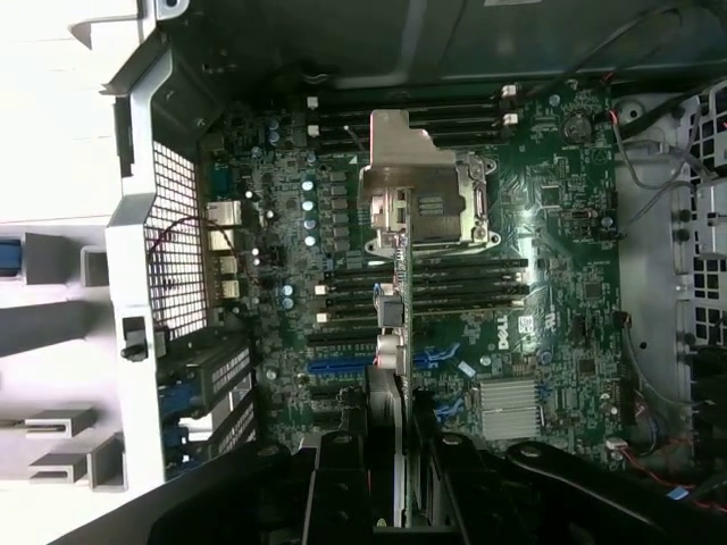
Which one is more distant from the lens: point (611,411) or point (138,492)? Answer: Point (611,411)
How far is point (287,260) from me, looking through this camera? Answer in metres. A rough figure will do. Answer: 0.34 m
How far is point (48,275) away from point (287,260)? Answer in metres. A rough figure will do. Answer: 0.18 m
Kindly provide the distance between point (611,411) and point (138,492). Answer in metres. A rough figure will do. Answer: 0.32 m
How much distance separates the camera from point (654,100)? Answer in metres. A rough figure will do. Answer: 0.35 m
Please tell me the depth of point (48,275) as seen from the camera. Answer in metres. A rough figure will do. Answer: 0.34 m
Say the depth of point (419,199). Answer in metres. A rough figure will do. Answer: 0.34 m
